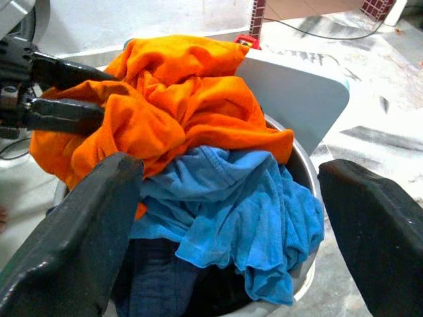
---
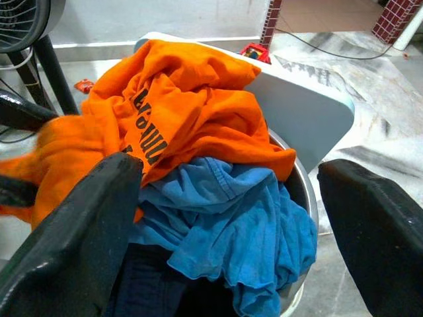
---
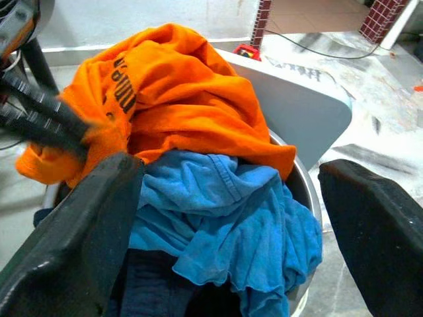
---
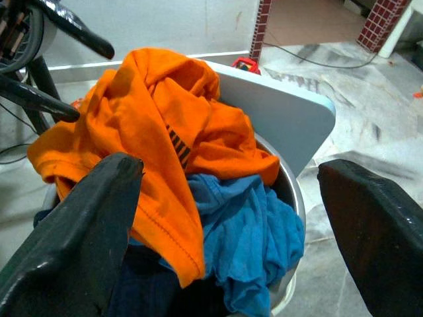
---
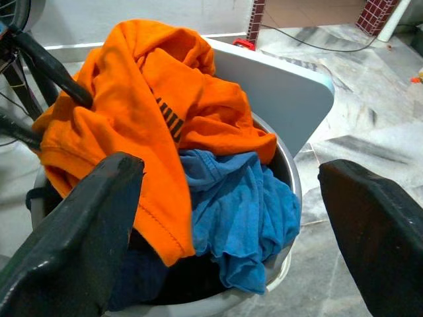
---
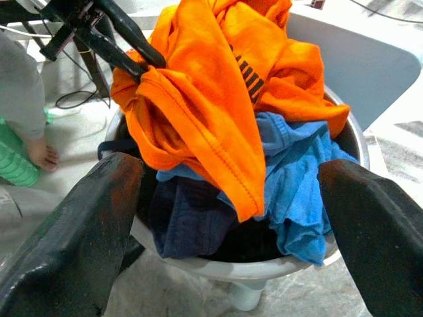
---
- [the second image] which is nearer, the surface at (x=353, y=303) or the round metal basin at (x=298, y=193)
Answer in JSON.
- {"answer": "round metal basin at (x=298, y=193)"}
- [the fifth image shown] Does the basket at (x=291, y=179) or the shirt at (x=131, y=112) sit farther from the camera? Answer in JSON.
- {"answer": "basket"}
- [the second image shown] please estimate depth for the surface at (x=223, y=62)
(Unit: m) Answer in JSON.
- {"answer_m": 0.273}
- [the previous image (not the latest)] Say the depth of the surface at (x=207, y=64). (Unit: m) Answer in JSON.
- {"answer_m": 0.290}
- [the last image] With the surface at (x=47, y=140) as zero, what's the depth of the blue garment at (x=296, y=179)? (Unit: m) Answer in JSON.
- {"answer_m": -0.758}
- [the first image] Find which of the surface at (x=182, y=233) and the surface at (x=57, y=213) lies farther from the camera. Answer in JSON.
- {"answer": "surface at (x=182, y=233)"}
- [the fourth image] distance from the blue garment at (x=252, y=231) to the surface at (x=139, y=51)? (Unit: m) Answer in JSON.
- {"answer_m": 0.223}
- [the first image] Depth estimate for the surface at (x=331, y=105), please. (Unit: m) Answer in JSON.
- {"answer_m": 0.387}
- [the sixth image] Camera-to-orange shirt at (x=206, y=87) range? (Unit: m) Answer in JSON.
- {"answer_m": 0.223}
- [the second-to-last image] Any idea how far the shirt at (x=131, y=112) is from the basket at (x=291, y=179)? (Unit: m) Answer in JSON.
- {"answer_m": 0.221}
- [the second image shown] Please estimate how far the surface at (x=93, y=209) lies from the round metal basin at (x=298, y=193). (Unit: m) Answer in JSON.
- {"answer_m": 0.316}
